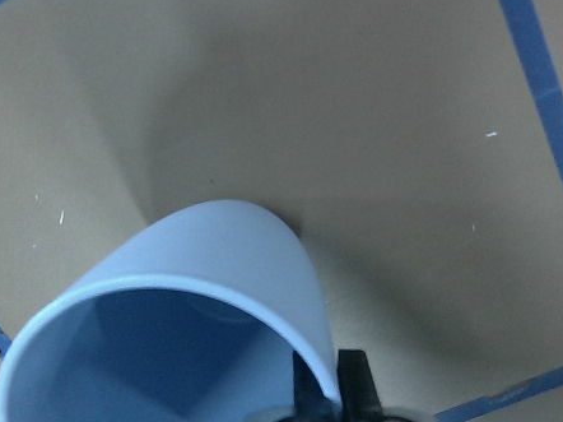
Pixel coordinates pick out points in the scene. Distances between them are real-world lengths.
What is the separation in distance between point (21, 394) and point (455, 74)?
164 millimetres

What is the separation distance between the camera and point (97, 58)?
8.12 inches

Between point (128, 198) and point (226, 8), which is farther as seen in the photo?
point (128, 198)

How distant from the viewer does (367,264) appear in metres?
0.234

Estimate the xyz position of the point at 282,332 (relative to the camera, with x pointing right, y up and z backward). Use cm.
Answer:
(0.0, -2.5, -12.2)

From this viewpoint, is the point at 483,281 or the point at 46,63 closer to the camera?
the point at 46,63

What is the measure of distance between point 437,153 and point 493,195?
1.09 inches

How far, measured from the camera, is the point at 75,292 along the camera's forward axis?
4.77 inches

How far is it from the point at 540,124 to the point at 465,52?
0.126ft

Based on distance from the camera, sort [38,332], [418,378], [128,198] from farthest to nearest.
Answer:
[418,378] > [128,198] > [38,332]

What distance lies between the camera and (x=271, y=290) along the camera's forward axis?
0.133 metres

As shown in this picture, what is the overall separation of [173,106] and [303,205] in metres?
0.059

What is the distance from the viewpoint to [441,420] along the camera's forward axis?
0.263m

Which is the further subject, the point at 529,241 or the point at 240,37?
the point at 529,241

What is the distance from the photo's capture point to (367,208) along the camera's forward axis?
225 mm

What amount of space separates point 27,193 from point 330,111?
11.7 centimetres

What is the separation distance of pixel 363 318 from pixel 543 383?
0.283ft

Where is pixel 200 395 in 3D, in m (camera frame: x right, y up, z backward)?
(-0.027, -0.061, -0.194)

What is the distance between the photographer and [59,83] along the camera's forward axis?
0.689ft

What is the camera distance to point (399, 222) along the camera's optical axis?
22.7cm

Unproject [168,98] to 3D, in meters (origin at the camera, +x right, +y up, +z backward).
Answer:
(-0.039, 0.039, -0.211)

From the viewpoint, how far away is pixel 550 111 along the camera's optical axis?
0.687ft

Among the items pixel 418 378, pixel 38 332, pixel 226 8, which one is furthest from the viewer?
pixel 418 378
